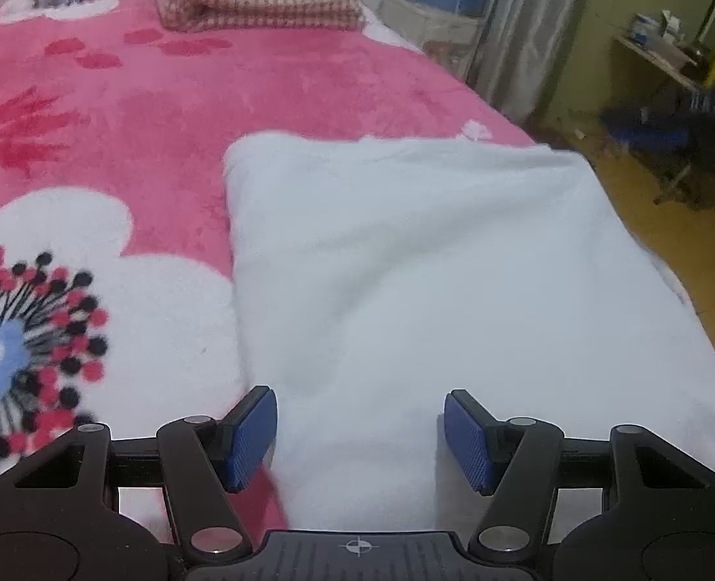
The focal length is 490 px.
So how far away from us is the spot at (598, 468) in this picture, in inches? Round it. Roughly 3 inches.
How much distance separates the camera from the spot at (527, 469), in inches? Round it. Roughly 3 inches.
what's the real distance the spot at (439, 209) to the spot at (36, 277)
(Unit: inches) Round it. Roughly 8 inches.
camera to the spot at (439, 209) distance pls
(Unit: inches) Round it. Roughly 9 inches.
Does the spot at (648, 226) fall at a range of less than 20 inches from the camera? No.
